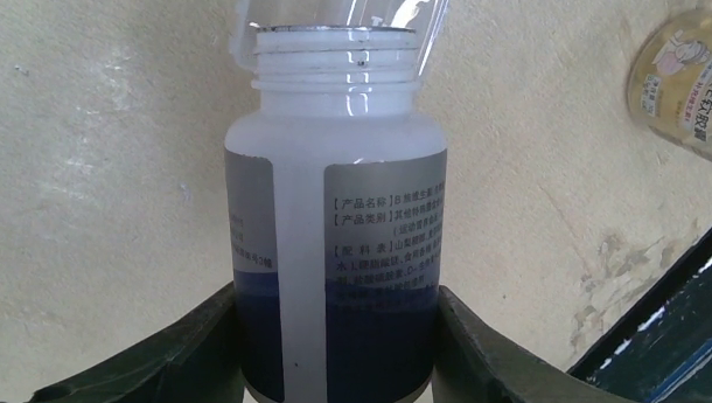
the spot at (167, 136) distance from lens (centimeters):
17
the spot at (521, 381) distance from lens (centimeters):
8
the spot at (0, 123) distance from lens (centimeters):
15
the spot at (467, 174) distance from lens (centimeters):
20
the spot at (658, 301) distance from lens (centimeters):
28
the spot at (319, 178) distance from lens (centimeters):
10
